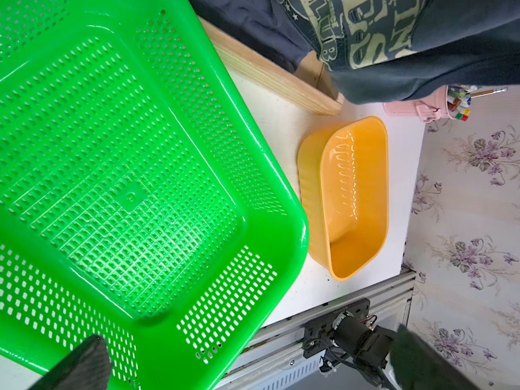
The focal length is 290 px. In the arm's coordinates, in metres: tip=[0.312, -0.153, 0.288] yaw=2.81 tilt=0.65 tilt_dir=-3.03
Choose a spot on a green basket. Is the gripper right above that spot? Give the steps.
Green basket: pixel (70, 197)
Where the gripper would land: (108, 188)
Error right in the picture ≈ -0.035 m
Error up in the picture ≈ -0.005 m
Picture right, in the arm's axes = (cos(yaw), sin(yaw)) = (cos(2.81), sin(2.81)) = (-0.946, 0.326)
Picture up, in the arm's axes = (-sin(yaw), cos(yaw)) = (-0.326, -0.946)
Move = error right × picture right + error up × picture up = -0.035 × (-0.946, 0.326) + (-0.005) × (-0.326, -0.946) = (0.035, -0.007) m
Goal = tip + move = (0.312, -0.153) + (0.035, -0.007) = (0.347, -0.160) m
Distance to move = √(0.035² + (-0.007)²) = 0.036 m
Lined up (within 0.02 m)? 0.036 ≥ 0.02, so no
